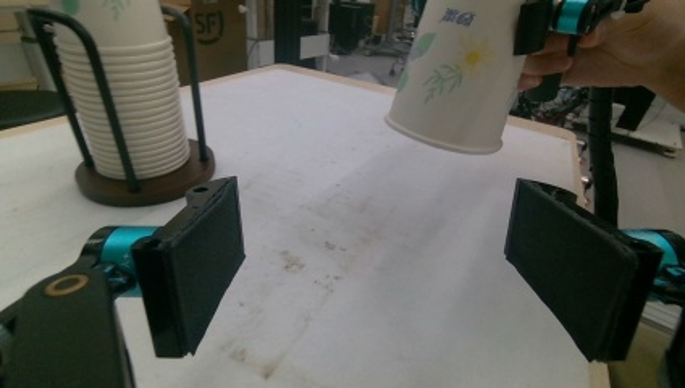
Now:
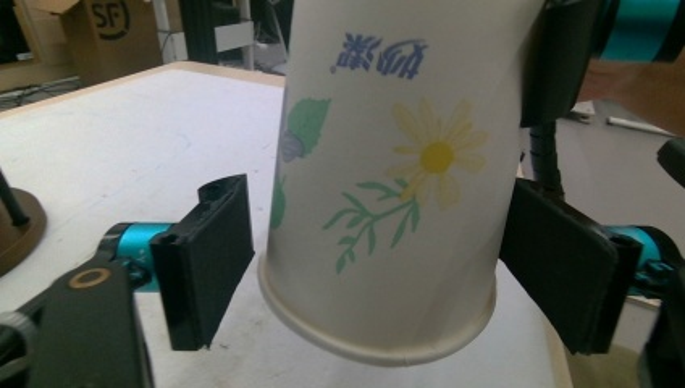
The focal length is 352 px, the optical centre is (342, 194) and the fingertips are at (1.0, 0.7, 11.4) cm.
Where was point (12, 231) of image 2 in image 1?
[198, 166]
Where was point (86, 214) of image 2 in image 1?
[237, 162]
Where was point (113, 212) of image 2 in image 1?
[256, 163]
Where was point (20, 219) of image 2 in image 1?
[204, 157]
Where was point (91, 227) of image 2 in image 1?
[243, 170]
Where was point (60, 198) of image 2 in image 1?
[218, 151]
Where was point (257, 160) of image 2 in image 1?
[353, 140]
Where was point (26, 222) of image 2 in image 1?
[207, 160]
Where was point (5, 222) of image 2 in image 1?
[195, 157]
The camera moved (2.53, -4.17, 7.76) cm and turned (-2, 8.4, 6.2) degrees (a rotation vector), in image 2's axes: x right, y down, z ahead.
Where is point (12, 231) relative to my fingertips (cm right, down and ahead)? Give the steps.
In image 1: (198, 166)
Lens distortion: small
Without the rotation = (198, 166) rotated by (2, -8.4, -6.2) degrees = (130, 171)
Disparity in x = 130 - 12 = 118 px
Pixels from centre = 130 - 342 = -212 px
Depth = (focal length × move right - pixels from centre × move ahead) / disparity = (352 × 2.53 - (-212) × 7.76) / 118 = (890.56 - (-1645.12)) / 118 = 2535.68 / 118 = 21.5 cm
Right of the camera ≈ -20.4 cm
Down from the camera ≈ 2.3 cm
Offset = (right, down, depth) - fingertips = (-20.4, 2.3, 21.5) - (1.0, 0.7, 11.4) = (-21.4, 1.6, 10.1) cm
Between the fingers? no
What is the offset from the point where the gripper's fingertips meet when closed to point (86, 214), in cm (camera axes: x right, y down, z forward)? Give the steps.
In image 1: (237, 162)
Lens distortion: small
Without the rotation = (237, 162) rotated by (2, -8.4, -6.2) degrees = (174, 163)
Disparity in x = 174 - 86 = 88 px
Pixels from centre = 174 - 342 = -168 px
Depth = (focal length × move right - pixels from centre × move ahead) / disparity = (352 × 2.53 - (-168) × 7.76) / 88 = (890.56 - (-1303.68)) / 88 = 2194.24 / 88 = 24.9 cm
Right of the camera ≈ -18.4 cm
Down from the camera ≈ 1.4 cm
Offset = (right, down, depth) - fingertips = (-18.4, 1.4, 24.9) - (1.0, 0.7, 11.4) = (-19.4, 0.7, 13.5) cm
Between the fingers? no
